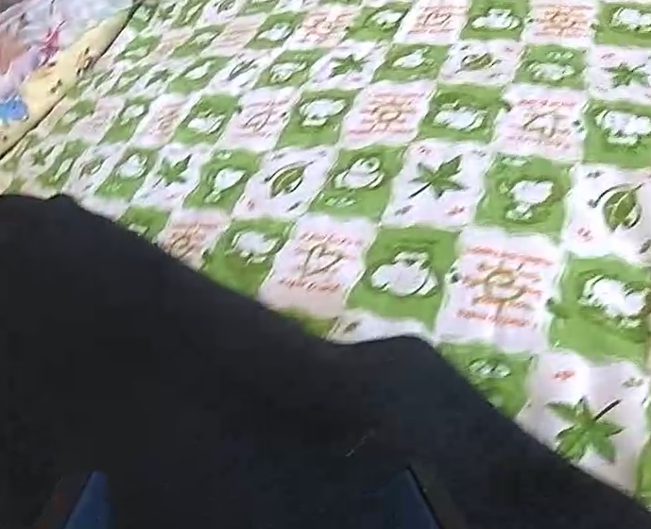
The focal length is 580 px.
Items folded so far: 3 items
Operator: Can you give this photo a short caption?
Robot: Dark cloth on a patterned sheet
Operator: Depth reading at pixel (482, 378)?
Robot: 0.192 meters
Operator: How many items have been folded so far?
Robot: 3 items
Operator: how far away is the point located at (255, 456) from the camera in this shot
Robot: 0.175 meters
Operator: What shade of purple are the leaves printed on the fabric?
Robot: They're green, not purple.
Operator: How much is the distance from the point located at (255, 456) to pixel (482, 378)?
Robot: 0.081 meters
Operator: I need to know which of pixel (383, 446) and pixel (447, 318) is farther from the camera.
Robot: Pixel (447, 318)
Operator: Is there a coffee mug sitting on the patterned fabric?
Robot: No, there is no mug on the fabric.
